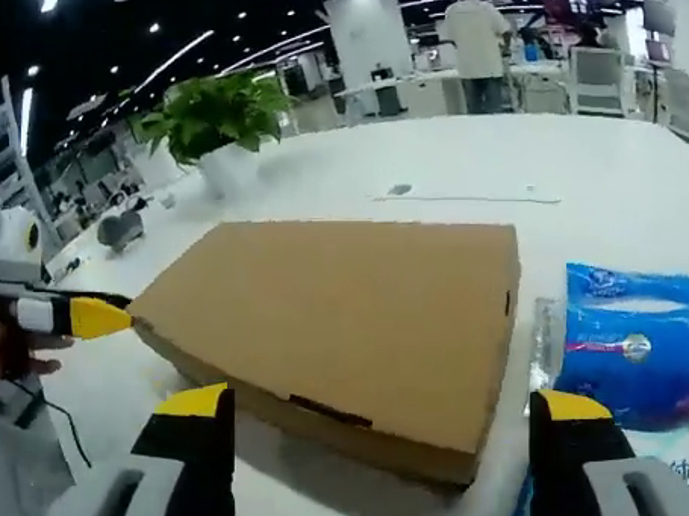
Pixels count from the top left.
The distance from the camera to point (371,88) is 3192 mm.
The distance from the camera to the box at (349,312) is 158 mm.
The distance from the camera to point (385,183) is 548 mm.
The distance from the camera to point (306,129) is 5225 mm.
The distance from the camera to point (303,280) is 193 mm.
